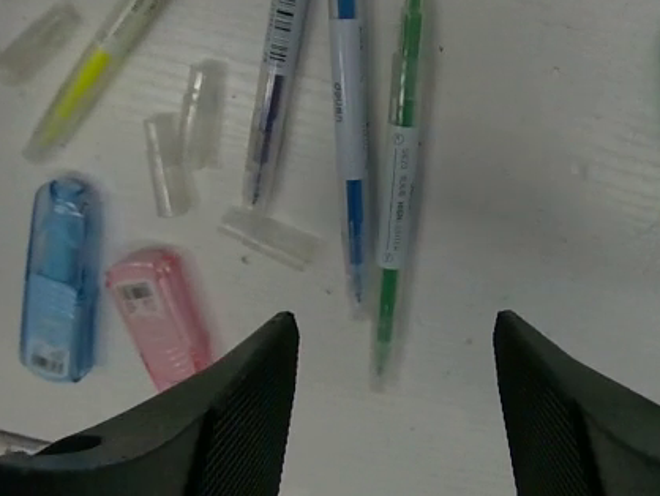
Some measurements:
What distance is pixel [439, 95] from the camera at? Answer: 0.186 m
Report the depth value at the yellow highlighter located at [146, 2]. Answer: 0.194 m
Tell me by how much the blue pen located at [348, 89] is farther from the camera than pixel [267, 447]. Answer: 0.078 m
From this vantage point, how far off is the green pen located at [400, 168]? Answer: 0.198 m
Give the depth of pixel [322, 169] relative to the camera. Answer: 0.207 m
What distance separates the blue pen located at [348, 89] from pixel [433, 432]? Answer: 0.135 m
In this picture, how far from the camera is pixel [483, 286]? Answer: 0.209 m
